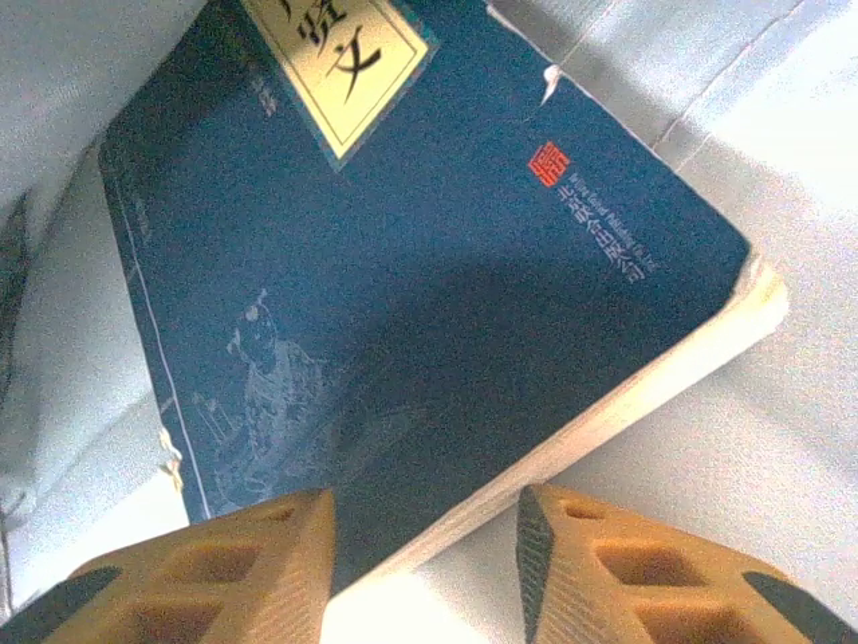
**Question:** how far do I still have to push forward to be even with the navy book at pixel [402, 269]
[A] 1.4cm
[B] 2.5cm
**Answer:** B

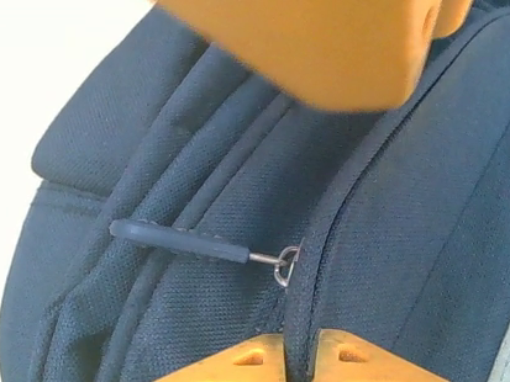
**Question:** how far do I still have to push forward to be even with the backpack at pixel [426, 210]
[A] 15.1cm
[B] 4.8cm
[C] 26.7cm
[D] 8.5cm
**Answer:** B

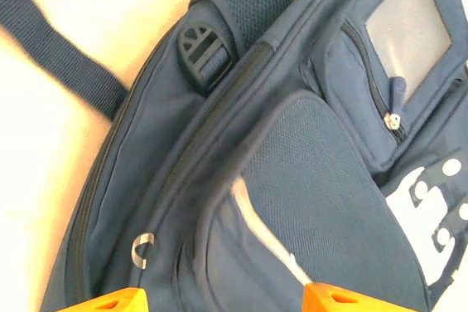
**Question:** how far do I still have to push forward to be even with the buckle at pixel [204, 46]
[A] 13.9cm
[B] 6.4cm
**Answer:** A

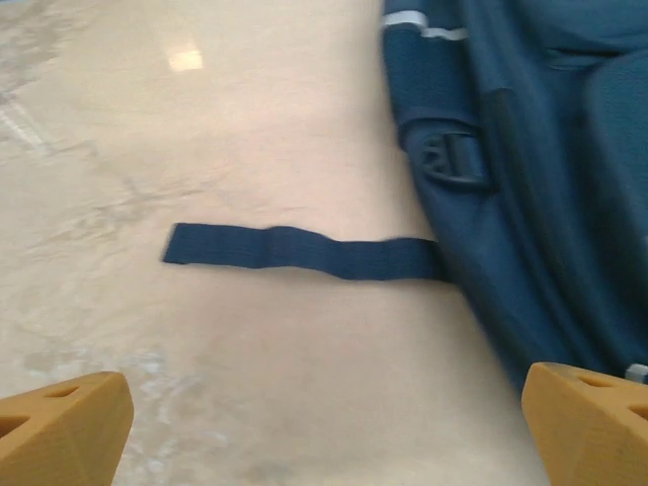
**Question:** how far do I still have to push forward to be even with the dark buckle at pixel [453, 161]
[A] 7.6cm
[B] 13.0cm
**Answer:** B

